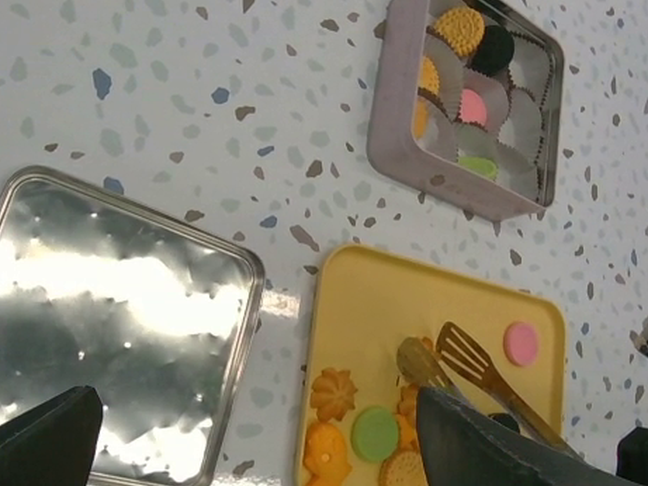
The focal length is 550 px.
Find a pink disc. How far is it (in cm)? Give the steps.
Location: (522, 342)
Opposite edges: (520, 322), (520, 365)
Size in pixels = 365 - 322 = 43 px
Real size ≈ 4.4 cm
Distance = focal length * real size / size in pixels = 550 * 4.4 / 43 = 56.3 cm
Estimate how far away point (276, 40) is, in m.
0.45
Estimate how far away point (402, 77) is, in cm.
46.3
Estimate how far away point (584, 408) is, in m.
0.60
